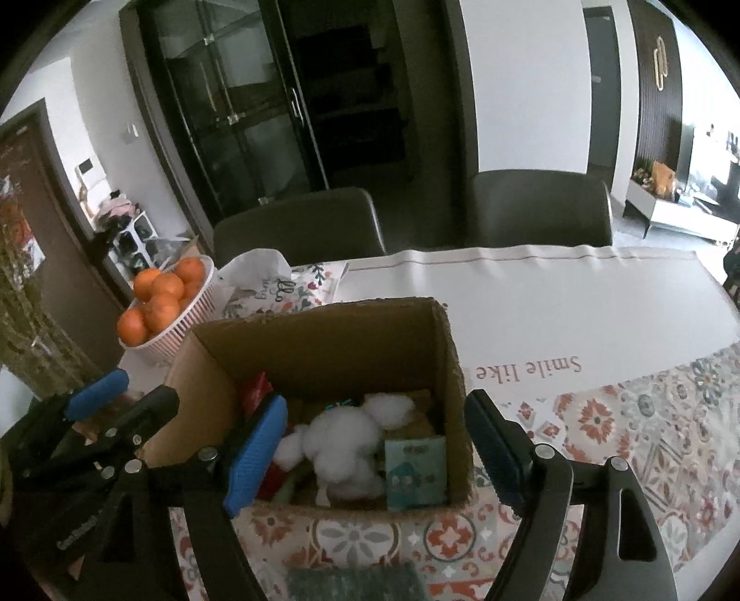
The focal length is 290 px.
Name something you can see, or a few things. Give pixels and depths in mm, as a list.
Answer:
- white runner (531,287): 394 mm
- white plush toy (344,437): 219 mm
- pale blue tissue pack (416,469): 191 mm

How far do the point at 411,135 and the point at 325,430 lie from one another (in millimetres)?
1399

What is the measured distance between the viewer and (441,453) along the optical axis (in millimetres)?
194

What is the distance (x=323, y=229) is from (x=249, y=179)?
1.122 metres

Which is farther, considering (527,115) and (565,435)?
(527,115)

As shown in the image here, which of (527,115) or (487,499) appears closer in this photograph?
(487,499)

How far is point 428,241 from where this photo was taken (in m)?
1.632

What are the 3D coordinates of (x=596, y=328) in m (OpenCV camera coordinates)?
(0.318, 0.015, 0.318)

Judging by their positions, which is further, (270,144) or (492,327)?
(270,144)

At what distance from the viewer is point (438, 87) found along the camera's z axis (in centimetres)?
98.1

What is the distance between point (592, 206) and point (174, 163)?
1785mm

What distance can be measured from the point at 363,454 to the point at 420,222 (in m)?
1.505

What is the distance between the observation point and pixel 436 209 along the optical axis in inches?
58.30

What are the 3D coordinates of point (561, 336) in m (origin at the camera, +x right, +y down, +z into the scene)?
(0.254, 0.024, 0.326)

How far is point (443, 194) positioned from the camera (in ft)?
4.620

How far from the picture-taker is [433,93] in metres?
1.010

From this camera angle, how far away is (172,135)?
1013mm

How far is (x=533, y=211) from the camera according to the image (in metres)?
0.478
